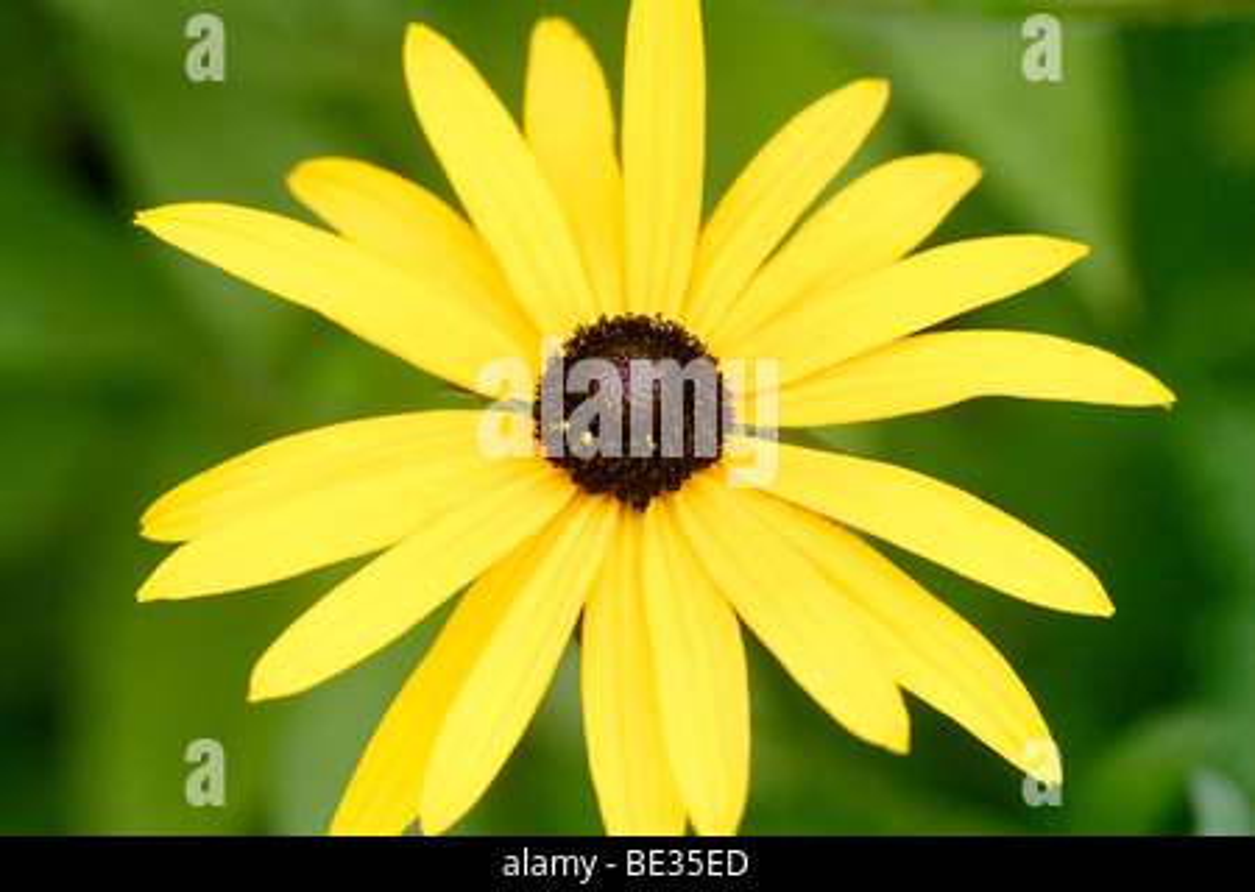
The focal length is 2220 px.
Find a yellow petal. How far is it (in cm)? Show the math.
Pixel: (963, 377)
Opposite edges: (751, 400), (1153, 377)
Apparent size = √((1153 − 751)² + (400 − 377)²) = 403 px
True size ≈ 3.2 cm
Depth = focal length × true size ÷ apparent size = 2220 × 3.2 ÷ 403 = 17.6 cm
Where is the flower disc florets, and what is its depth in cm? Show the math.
Pixel: (631, 408)
Opposite edges: (534, 411), (729, 402)
Apparent size = √((729 − 534)² + (411 − 402)²) = 195 px
True size ≈ 1.6 cm
Depth = focal length × true size ÷ apparent size = 2220 × 1.6 ÷ 195 = 18.2 cm
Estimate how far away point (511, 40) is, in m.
0.241
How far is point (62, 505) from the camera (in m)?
0.243
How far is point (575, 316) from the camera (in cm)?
19.2
